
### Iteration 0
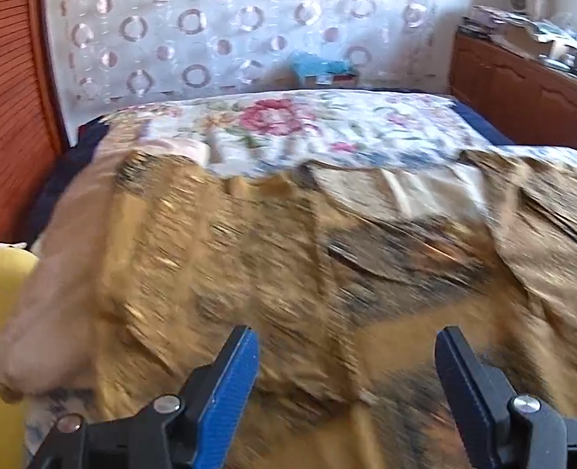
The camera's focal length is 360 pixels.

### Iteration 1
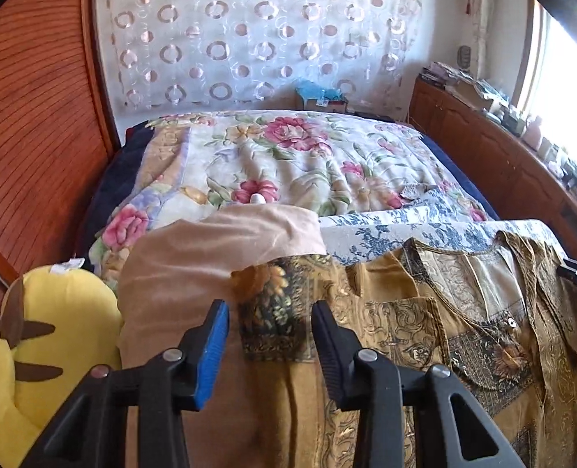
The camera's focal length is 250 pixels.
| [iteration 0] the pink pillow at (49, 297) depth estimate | 186 millimetres |
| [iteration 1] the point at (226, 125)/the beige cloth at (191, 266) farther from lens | The point at (226, 125) |
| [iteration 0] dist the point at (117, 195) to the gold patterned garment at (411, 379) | 213 millimetres |
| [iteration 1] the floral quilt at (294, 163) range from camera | 790 millimetres |
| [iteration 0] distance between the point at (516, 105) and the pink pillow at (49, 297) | 1936 millimetres |
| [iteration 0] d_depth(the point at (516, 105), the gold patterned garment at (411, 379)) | 1282 millimetres |
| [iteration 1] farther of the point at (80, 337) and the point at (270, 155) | The point at (270, 155) |
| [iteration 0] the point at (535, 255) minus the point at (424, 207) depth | -58 millimetres |
